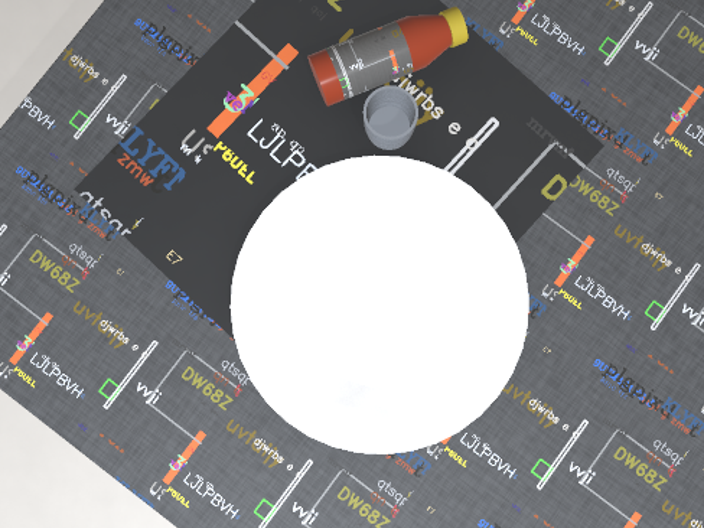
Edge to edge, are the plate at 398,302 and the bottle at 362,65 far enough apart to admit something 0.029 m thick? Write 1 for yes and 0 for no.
1
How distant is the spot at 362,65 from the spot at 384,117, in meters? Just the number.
0.052
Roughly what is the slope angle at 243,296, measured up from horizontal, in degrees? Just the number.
22
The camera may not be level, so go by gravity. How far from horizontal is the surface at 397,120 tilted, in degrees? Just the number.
1
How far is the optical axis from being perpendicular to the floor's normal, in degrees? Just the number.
85
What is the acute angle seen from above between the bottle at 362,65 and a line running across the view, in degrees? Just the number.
22
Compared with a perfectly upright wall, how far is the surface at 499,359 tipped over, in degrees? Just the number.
68
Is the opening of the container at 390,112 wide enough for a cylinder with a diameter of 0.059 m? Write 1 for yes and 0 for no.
0
